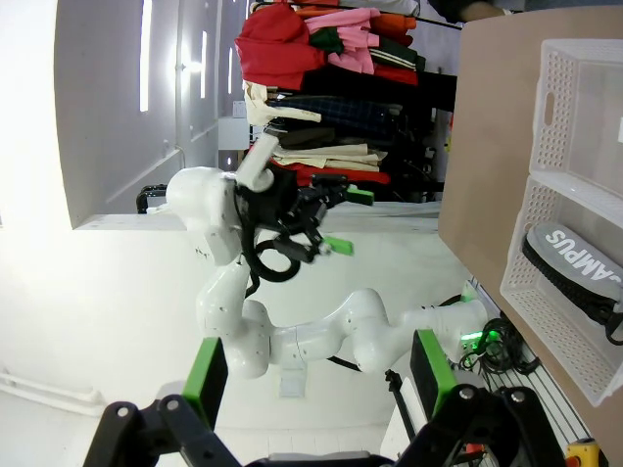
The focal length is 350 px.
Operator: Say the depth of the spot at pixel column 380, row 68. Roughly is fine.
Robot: About 166 cm.
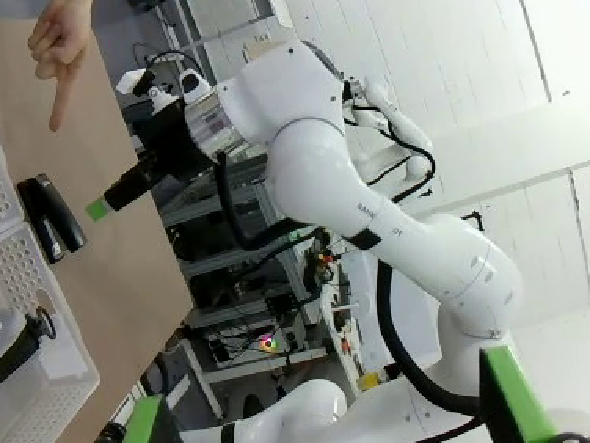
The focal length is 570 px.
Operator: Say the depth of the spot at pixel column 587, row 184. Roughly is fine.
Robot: About 389 cm.
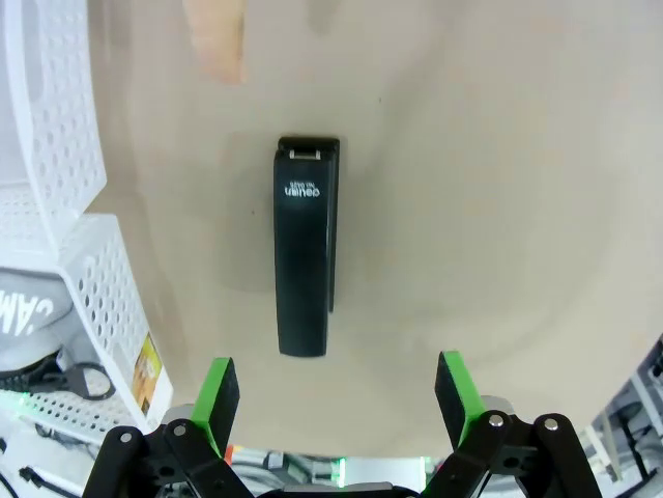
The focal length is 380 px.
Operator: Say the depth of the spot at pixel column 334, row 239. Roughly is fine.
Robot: About 19 cm.
